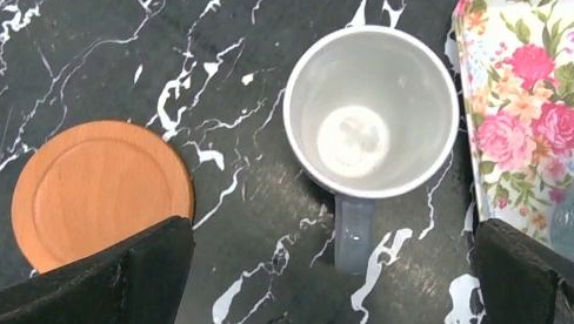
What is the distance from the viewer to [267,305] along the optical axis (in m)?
0.273

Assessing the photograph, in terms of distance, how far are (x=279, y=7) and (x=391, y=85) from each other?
95 mm

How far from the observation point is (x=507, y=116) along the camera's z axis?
278mm

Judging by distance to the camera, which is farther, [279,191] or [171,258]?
[279,191]

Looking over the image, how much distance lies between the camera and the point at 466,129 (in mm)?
281

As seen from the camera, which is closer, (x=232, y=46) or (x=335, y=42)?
(x=335, y=42)

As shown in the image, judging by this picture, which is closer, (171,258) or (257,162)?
(171,258)

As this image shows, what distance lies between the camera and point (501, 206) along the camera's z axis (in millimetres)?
271

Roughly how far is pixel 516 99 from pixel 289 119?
0.156 m

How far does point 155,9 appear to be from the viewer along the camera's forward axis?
29.8 cm

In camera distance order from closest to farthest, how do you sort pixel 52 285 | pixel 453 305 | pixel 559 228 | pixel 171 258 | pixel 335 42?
pixel 52 285 < pixel 171 258 < pixel 335 42 < pixel 559 228 < pixel 453 305

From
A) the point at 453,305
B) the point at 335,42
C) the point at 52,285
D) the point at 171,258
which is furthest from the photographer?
the point at 453,305

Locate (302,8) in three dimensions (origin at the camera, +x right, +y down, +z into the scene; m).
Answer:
(0.010, -0.088, 0.295)

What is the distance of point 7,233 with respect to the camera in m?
0.284

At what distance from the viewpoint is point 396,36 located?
0.198 m

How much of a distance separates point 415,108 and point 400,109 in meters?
0.018

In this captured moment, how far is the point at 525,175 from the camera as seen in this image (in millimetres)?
273

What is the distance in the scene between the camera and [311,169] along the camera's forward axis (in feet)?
0.637

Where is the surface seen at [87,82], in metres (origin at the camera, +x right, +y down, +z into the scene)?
(-0.106, -0.043, 0.293)

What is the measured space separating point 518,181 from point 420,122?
0.290 feet

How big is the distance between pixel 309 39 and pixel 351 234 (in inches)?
5.08

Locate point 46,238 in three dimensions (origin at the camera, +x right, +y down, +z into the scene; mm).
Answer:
(-121, 39, 277)

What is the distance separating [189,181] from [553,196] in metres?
0.201
